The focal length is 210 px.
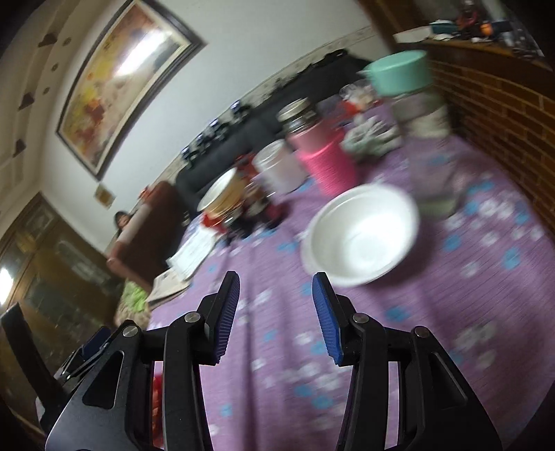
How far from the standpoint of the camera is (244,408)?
21.4 cm

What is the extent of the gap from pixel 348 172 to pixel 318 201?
0.285ft

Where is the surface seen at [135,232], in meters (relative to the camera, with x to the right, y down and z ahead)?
(-1.010, 0.040, 1.324)

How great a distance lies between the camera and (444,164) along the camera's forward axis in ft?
0.572

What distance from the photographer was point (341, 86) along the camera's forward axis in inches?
43.82

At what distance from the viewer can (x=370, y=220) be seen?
0.293 m

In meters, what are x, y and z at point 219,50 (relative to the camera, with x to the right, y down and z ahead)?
(-0.399, -1.275, 1.121)

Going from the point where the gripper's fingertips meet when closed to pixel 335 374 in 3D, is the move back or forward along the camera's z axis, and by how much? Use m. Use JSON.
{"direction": "forward", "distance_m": 0.063}

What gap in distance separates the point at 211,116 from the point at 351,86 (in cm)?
105.7

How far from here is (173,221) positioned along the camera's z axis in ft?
5.517

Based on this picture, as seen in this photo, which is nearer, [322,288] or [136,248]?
[322,288]

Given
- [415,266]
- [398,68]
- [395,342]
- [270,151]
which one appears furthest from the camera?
[270,151]

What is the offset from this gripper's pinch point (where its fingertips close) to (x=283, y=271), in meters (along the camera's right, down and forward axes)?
(0.014, 0.039, 0.223)

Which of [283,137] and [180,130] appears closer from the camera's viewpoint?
[283,137]

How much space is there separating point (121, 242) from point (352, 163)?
1.496m

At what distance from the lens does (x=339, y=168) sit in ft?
1.123

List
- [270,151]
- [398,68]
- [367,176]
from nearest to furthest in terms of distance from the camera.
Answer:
[398,68]
[367,176]
[270,151]

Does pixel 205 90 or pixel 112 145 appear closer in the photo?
pixel 205 90

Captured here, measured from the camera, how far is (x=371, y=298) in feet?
0.752

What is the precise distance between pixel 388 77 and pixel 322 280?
0.180m

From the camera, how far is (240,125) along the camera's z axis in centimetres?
137.8

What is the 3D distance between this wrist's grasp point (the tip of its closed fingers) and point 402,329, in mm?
164

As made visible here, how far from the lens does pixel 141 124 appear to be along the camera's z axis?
1.447 meters

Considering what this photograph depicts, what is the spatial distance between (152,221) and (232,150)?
837mm

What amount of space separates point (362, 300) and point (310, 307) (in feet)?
0.243

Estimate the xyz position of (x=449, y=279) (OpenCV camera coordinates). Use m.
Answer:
(0.198, 0.060, 0.175)

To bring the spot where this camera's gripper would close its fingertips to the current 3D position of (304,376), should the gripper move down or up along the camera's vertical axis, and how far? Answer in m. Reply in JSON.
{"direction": "down", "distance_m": 0.145}
